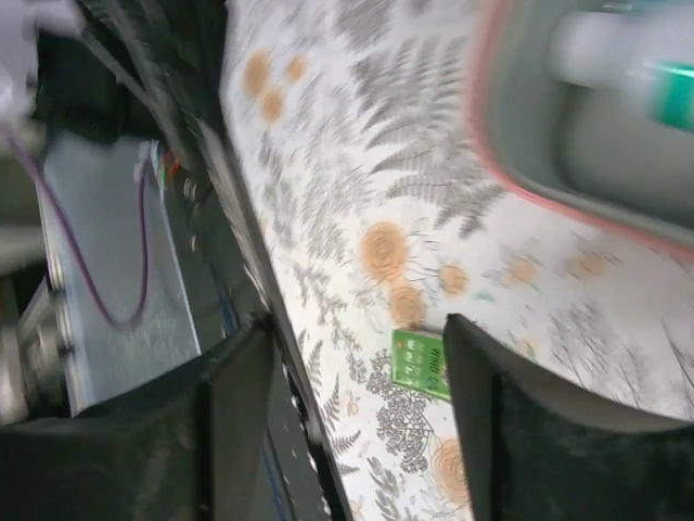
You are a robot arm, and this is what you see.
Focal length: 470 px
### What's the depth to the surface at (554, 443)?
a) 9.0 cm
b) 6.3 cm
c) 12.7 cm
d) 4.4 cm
b

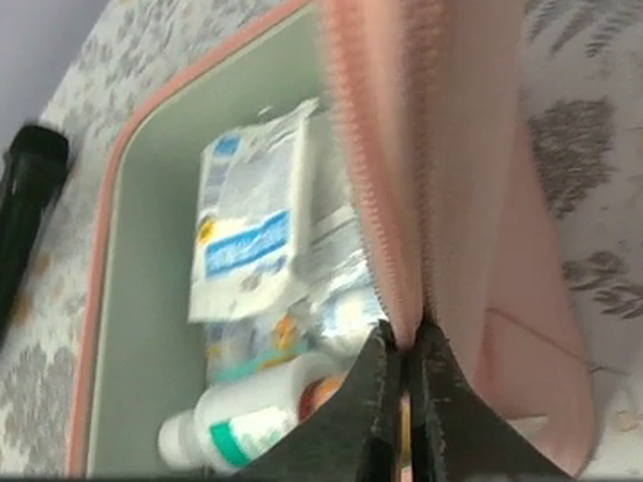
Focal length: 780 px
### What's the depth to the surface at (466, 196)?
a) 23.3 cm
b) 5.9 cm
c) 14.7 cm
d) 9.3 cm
c

